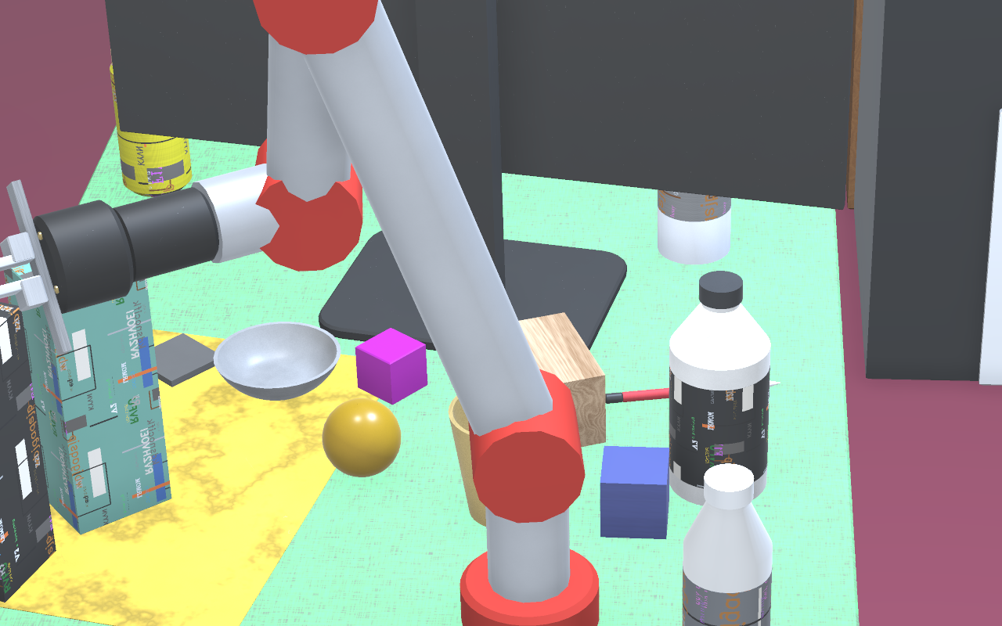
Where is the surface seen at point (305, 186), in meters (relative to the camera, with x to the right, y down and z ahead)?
(-0.120, -0.078, 1.593)

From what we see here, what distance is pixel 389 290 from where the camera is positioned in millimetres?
2067

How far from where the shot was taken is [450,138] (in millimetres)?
1966

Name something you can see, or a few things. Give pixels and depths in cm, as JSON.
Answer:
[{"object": "monitor", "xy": [537, 116], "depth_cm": 196.6}, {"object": "bowl", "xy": [277, 359], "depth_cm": 198.9}]

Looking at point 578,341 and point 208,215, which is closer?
point 208,215

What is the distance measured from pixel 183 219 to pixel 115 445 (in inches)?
10.25

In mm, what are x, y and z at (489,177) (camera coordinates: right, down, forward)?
(-9, -104, 1974)

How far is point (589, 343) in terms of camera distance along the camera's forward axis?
6.537 feet

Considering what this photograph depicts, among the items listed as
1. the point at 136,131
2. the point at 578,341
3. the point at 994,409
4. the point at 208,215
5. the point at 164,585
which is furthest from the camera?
the point at 994,409

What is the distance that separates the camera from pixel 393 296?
2059mm

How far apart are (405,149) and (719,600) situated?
13.26 inches

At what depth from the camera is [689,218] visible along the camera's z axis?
82.17 inches

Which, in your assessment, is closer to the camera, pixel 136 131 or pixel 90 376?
pixel 90 376

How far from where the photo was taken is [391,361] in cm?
192.0

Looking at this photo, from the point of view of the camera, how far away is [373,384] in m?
1.94

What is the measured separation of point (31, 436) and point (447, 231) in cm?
37.2

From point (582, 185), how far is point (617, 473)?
51.2 cm

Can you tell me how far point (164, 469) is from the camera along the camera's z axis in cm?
182.5
